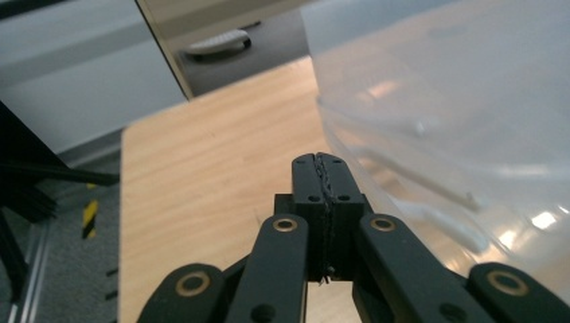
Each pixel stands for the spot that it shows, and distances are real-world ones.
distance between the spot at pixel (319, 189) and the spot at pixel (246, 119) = 0.356 metres
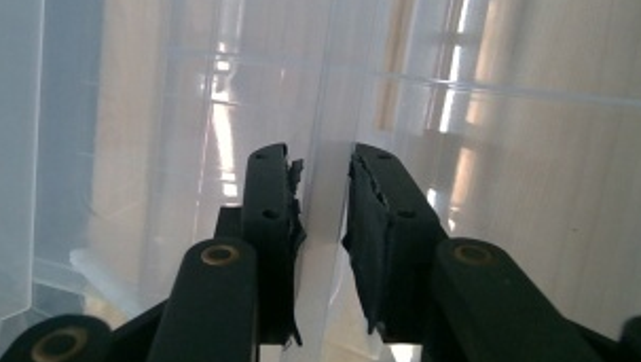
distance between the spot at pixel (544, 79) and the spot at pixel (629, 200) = 0.071 metres
